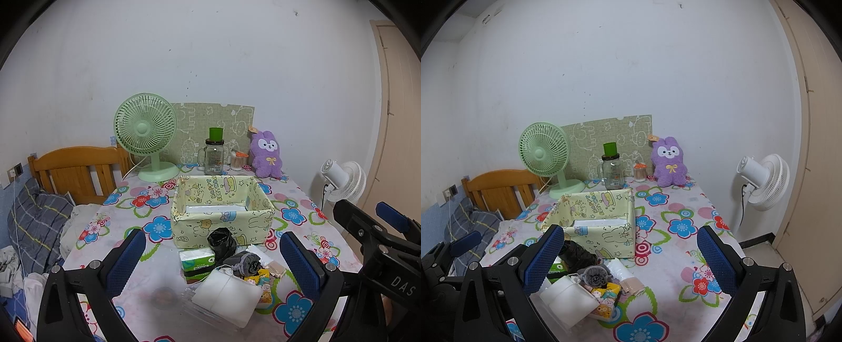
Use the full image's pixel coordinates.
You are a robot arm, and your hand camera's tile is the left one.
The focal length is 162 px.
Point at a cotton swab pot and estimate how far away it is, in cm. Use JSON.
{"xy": [238, 161], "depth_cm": 68.8}
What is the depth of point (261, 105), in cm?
65.7
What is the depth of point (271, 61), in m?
0.55
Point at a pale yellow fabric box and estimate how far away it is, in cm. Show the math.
Pixel: (193, 229)
Endpoints: (170, 212), (274, 211)
Size in the image = √((274 − 170)² + (212 − 211)²) = 104 px
True size ≈ 19.1 cm
Distance from the camera = focal length × true size / size in the image = 162 × 19.1 / 104 = 29.8 cm
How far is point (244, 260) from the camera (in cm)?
23.5
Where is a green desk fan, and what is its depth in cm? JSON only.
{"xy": [144, 129], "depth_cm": 44.6}
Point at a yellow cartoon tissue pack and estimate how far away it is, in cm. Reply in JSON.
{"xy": [260, 283], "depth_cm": 22.4}
